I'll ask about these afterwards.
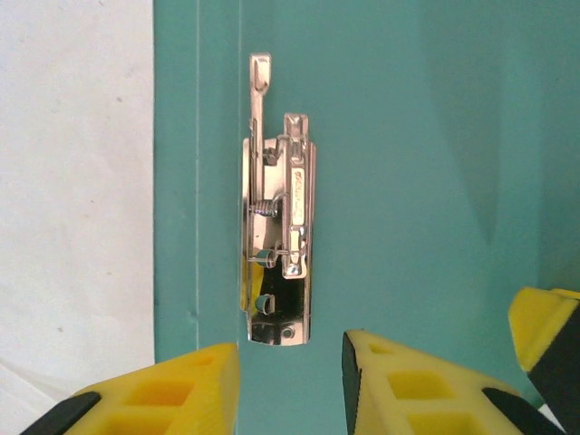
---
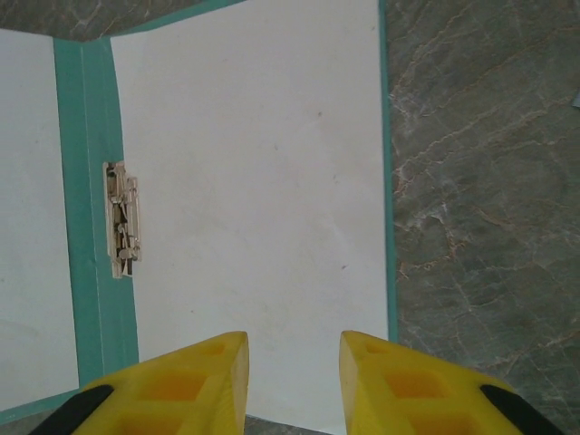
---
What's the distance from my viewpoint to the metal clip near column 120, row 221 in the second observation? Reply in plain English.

Roughly 11.8 in from the viewpoint.

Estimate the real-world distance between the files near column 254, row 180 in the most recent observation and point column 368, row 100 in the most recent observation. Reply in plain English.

Around 3.6 in, point to point.

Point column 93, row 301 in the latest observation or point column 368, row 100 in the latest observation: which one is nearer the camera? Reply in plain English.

Point column 368, row 100 in the latest observation is nearer.

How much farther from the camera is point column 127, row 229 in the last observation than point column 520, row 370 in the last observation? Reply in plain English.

Point column 127, row 229 in the last observation is farther by 4.1 in.

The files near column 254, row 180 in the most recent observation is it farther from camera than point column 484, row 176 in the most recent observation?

Yes

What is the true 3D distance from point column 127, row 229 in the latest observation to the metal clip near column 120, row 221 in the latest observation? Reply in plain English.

That's roughly 0.4 in.

